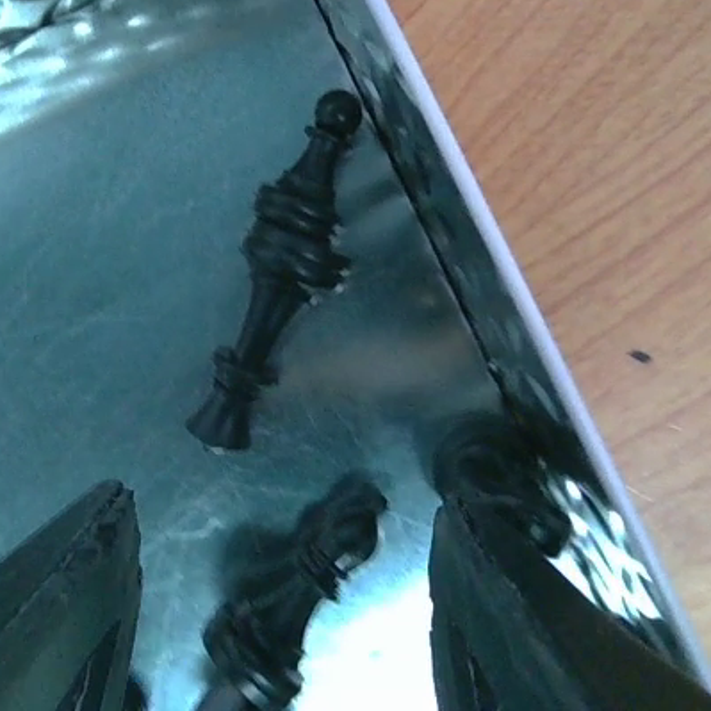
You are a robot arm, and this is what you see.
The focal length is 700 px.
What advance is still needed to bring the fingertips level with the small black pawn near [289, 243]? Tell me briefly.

Looks like 31 mm.

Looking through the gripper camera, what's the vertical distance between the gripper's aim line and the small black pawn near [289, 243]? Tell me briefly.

That's 27 mm up, gripper frame.

